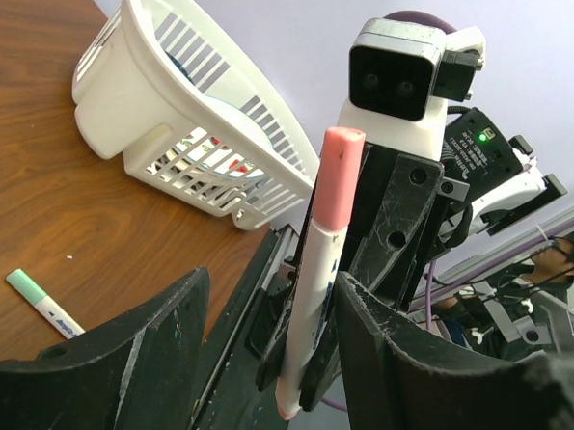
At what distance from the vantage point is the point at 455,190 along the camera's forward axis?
7.40 inches

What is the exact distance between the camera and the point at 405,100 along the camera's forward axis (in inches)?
7.34

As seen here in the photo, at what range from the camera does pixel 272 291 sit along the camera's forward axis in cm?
59.1

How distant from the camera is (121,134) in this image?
427 mm

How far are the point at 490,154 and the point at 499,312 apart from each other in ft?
2.268

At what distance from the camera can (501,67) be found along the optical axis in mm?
657

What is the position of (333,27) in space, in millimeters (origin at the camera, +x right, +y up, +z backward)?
(86, 349, -696)

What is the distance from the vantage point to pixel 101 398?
61 millimetres

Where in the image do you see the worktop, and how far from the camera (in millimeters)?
[34,155], 379 millimeters

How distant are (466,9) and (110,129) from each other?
1.997ft

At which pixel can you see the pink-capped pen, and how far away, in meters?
[315, 261], 0.126 meters

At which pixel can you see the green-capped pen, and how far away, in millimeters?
(43, 305), 295 millimeters

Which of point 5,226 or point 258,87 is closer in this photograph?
point 5,226

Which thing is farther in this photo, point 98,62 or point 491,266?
point 491,266

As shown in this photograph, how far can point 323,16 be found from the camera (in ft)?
2.274

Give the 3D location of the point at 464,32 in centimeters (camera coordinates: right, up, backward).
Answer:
(8.6, 8.8, -18.0)

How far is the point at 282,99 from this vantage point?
745mm

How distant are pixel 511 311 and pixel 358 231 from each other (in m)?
0.781

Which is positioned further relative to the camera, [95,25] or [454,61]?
[95,25]

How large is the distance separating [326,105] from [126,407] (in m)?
0.730
